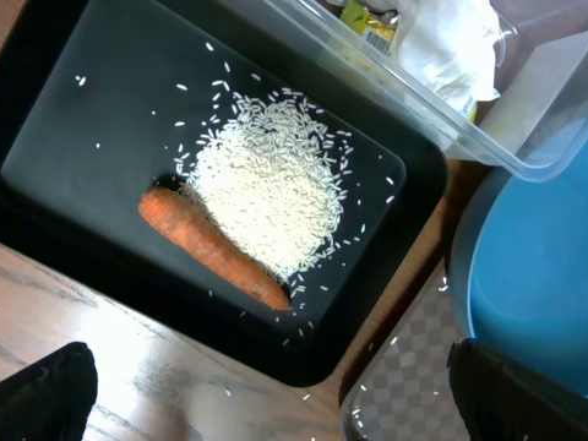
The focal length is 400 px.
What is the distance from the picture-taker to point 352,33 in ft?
0.619

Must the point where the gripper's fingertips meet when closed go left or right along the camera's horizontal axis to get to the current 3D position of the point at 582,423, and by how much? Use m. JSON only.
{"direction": "right", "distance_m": 0.048}

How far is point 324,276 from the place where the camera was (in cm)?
30.0

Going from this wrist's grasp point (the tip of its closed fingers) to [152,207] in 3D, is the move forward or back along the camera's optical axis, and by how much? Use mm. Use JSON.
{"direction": "forward", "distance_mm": 150}

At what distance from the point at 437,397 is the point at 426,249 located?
5.00 inches

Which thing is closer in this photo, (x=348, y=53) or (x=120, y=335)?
(x=348, y=53)

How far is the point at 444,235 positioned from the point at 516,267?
0.068 metres

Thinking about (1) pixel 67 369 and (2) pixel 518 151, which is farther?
(2) pixel 518 151

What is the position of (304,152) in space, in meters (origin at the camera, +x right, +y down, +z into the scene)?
(0.007, -0.048, 0.284)

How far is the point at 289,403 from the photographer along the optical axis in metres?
0.314

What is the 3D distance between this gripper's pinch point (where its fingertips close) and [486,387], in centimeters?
4.7

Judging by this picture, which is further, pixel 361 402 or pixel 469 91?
pixel 361 402

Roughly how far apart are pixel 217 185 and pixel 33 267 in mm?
140

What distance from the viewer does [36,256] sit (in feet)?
0.781

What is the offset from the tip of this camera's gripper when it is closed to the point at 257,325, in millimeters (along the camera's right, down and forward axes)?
(-21, 45, 202)

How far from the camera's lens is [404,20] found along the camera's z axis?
0.250 metres

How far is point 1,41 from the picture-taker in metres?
0.242

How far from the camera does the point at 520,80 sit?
27.8cm

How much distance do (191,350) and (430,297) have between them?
0.189 metres

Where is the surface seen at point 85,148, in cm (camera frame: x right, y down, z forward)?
(-14.1, -4.8, 25.9)

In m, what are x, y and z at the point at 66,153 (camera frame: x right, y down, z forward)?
(-0.153, -0.045, 0.258)

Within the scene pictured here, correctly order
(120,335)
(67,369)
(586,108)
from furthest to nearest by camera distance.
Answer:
(120,335), (586,108), (67,369)

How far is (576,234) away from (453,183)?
11.5 cm

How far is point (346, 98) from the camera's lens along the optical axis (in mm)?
267

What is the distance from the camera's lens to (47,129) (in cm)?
25.3

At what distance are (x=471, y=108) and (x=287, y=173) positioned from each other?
13.0 centimetres

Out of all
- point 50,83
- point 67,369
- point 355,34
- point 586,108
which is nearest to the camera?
point 67,369
